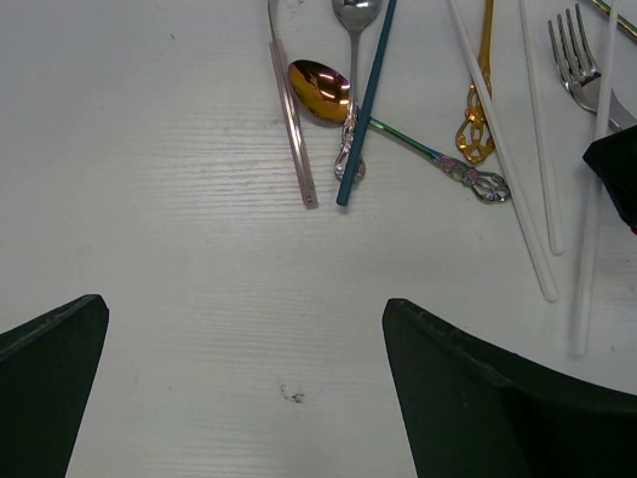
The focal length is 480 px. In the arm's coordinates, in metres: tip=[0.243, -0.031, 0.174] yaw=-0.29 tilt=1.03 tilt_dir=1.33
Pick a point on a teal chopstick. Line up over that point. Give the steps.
Teal chopstick: at (371, 90)
Going straight down, the gripper lands at: (276, 316)
Offset right in the picture: about 0.064 m
Offset up in the picture: about 0.150 m
Picture right, in the arm's axes = (cos(yaw), sin(yaw)) = (cos(-0.29), sin(-0.29)) = (0.958, -0.286)
Picture up, in the arm's axes = (-sin(yaw), cos(yaw)) = (0.286, 0.958)
Move = offset right * picture right + offset up * picture up = 0.064 * (0.958, -0.286) + 0.150 * (0.286, 0.958) = (0.104, 0.125) m
Goal = tip + move = (0.243, -0.031) + (0.104, 0.125) = (0.347, 0.094) m
Length of the move = sqrt(0.104^2 + 0.125^2) = 0.163 m
Lined up to begin with (within 0.02 m)? 0.163 >= 0.02, so no
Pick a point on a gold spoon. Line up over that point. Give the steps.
Gold spoon: at (319, 86)
Going straight down, the gripper lands at: (276, 316)
Offset right in the picture: about 0.029 m
Offset up in the picture: about 0.147 m
Picture right, in the arm's axes = (cos(yaw), sin(yaw)) = (cos(-0.29), sin(-0.29)) = (0.958, -0.286)
Picture up, in the arm's axes = (-sin(yaw), cos(yaw)) = (0.286, 0.958)
Move = offset right * picture right + offset up * picture up = 0.029 * (0.958, -0.286) + 0.147 * (0.286, 0.958) = (0.070, 0.133) m
Goal = tip + move = (0.243, -0.031) + (0.070, 0.133) = (0.313, 0.102) m
Length of the move = sqrt(0.070^2 + 0.133^2) = 0.150 m
Lined up to begin with (within 0.02 m)? 0.150 >= 0.02, so no
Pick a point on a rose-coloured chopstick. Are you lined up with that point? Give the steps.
Rose-coloured chopstick: at (291, 113)
Going straight down, the gripper lands at: (276, 316)
Offset right in the picture: about 0.011 m
Offset up in the picture: about 0.136 m
Picture right, in the arm's axes = (cos(yaw), sin(yaw)) = (cos(-0.29), sin(-0.29)) = (0.958, -0.286)
Picture up, in the arm's axes = (-sin(yaw), cos(yaw)) = (0.286, 0.958)
Move = offset right * picture right + offset up * picture up = 0.011 * (0.958, -0.286) + 0.136 * (0.286, 0.958) = (0.049, 0.127) m
Goal = tip + move = (0.243, -0.031) + (0.049, 0.127) = (0.292, 0.096) m
Length of the move = sqrt(0.049^2 + 0.127^2) = 0.136 m
Lined up (within 0.02 m)? 0.136 >= 0.02, so no
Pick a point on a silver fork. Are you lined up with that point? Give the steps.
Silver fork: at (581, 58)
Going straight down, the gripper lands at: (276, 316)
Offset right in the picture: about 0.201 m
Offset up in the picture: about 0.166 m
Picture right, in the arm's axes = (cos(yaw), sin(yaw)) = (cos(-0.29), sin(-0.29)) = (0.958, -0.286)
Picture up, in the arm's axes = (-sin(yaw), cos(yaw)) = (0.286, 0.958)
Move = offset right * picture right + offset up * picture up = 0.201 * (0.958, -0.286) + 0.166 * (0.286, 0.958) = (0.240, 0.102) m
Goal = tip + move = (0.243, -0.031) + (0.240, 0.102) = (0.483, 0.071) m
Length of the move = sqrt(0.240^2 + 0.102^2) = 0.261 m
Lined up (within 0.02 m)? 0.261 >= 0.02, so no
